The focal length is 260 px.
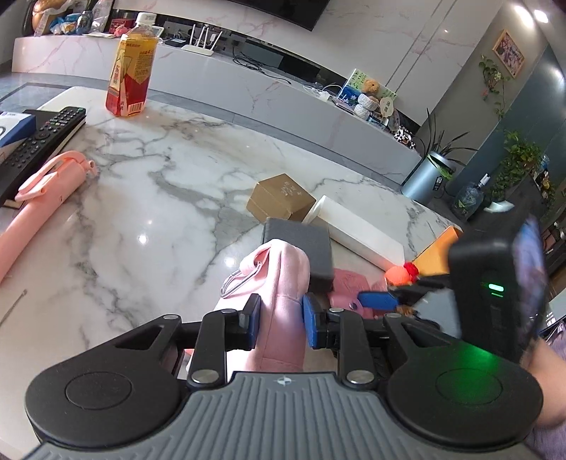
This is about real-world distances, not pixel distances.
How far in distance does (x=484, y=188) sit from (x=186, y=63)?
2.742 metres

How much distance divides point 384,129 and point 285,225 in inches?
68.19

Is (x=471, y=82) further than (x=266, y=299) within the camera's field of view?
Yes

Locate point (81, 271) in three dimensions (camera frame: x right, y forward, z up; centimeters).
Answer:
(-17.0, 17.2, -3.2)

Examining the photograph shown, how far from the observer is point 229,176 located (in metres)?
0.347

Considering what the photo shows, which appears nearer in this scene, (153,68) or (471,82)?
(153,68)

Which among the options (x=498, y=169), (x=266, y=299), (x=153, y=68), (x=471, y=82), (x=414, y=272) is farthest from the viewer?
(x=498, y=169)

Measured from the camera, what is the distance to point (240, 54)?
1.411m

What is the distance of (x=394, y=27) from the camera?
1.229m

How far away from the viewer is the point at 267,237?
25.7 centimetres

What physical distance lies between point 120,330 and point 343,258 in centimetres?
26.7

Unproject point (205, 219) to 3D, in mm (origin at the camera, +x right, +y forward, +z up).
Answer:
(-85, 277, 16)

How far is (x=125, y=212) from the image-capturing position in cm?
23.3

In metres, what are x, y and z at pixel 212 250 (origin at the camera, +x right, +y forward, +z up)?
(-0.070, 0.254, -0.017)

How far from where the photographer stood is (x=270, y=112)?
1.472 m

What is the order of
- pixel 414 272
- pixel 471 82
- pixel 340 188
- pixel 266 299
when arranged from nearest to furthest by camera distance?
1. pixel 266 299
2. pixel 414 272
3. pixel 340 188
4. pixel 471 82

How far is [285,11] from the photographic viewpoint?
3.785 feet

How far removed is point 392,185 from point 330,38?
1126mm

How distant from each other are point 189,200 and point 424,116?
80.73 inches

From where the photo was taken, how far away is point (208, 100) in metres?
1.382

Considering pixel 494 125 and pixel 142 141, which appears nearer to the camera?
pixel 142 141

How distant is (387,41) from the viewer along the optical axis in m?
1.312

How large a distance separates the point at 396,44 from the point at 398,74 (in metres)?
0.232
